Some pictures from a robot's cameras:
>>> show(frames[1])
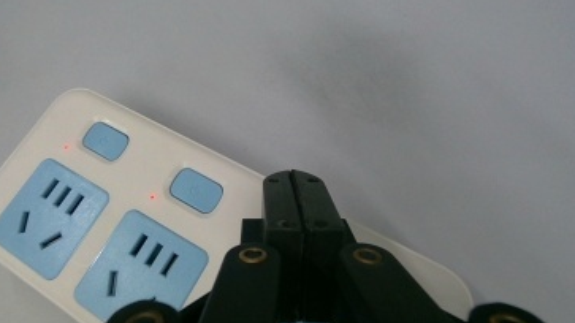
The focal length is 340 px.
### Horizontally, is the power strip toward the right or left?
left

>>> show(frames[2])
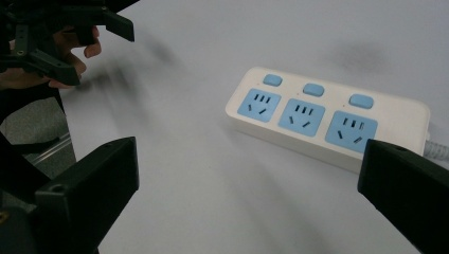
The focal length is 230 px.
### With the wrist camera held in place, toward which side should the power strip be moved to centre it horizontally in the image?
left

